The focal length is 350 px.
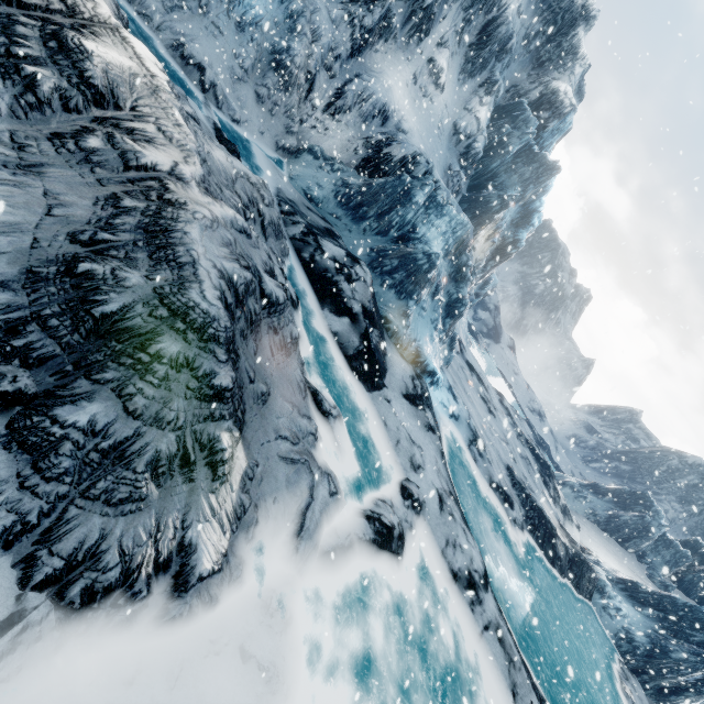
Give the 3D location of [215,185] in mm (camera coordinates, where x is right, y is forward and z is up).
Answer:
(-2594, 6668, 3157)

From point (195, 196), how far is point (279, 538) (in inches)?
212

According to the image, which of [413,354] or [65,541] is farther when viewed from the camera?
[413,354]

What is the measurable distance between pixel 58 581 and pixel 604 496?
155 feet

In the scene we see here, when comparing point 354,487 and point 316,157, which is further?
point 316,157

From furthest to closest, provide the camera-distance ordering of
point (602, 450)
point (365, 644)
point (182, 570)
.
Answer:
point (602, 450)
point (365, 644)
point (182, 570)

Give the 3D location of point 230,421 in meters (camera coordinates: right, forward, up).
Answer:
(-1.59, 4.62, -0.92)

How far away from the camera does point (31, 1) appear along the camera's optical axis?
4980mm

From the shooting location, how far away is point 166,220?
4.56m

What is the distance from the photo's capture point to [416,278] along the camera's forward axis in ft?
51.7

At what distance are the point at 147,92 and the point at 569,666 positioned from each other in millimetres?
21997

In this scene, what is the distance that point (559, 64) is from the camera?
3222 centimetres

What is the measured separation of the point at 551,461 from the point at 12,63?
61344mm

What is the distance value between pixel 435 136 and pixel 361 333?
20.3 meters

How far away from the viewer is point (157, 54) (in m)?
10.7

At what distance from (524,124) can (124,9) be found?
30.1 m

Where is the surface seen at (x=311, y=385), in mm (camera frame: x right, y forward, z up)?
(-908, 7961, -759)

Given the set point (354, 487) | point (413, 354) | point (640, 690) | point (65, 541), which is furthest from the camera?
point (640, 690)

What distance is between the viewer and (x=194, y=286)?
4.26 meters

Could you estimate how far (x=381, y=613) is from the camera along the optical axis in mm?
6562

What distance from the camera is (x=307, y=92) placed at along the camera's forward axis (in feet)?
50.5

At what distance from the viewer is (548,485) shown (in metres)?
28.6
